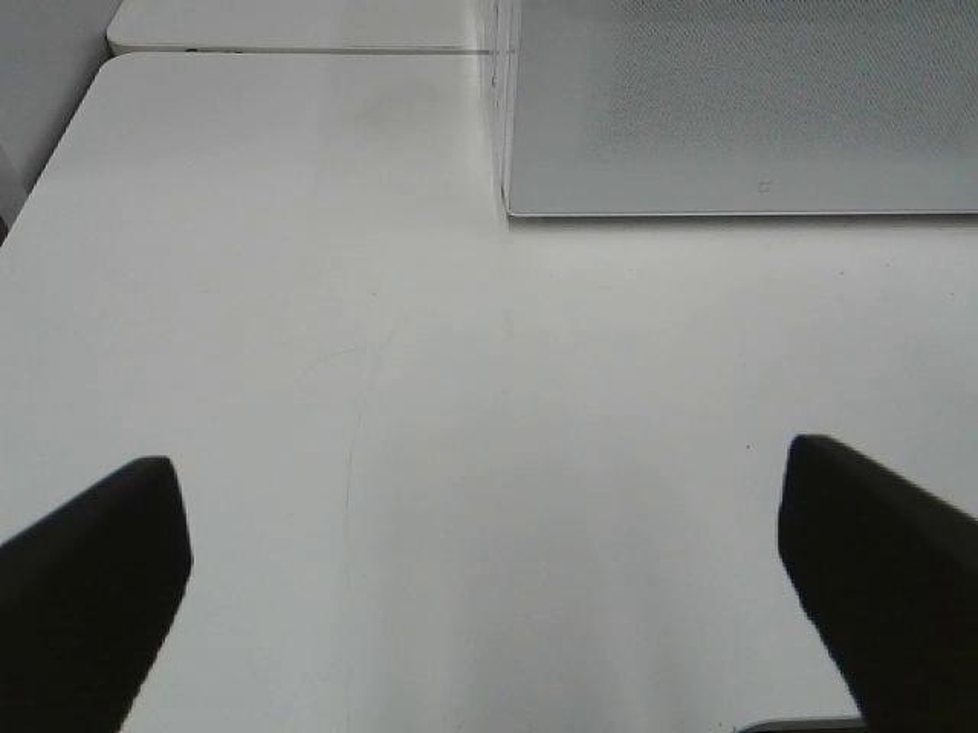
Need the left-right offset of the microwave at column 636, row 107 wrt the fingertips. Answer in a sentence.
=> The arm's lateral step to align the jaws with the microwave at column 636, row 107 is 0.100 metres to the right.
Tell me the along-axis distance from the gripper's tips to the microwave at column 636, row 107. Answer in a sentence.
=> The approach-axis offset between the TCP and the microwave at column 636, row 107 is 0.389 metres.
